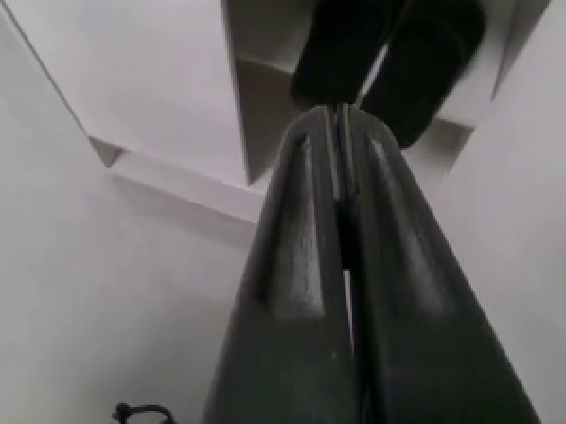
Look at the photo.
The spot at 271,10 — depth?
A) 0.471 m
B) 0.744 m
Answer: B
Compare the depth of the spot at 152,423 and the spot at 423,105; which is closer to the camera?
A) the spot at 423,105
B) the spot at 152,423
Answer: A
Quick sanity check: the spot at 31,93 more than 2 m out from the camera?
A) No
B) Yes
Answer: A
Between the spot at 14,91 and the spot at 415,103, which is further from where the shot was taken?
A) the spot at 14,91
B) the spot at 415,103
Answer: A
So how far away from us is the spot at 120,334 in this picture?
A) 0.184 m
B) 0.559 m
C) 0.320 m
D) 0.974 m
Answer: D
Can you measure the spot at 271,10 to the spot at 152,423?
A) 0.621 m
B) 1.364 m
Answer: A
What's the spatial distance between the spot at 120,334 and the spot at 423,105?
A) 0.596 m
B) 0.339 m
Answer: A
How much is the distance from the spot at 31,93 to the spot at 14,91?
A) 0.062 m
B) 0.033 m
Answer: B
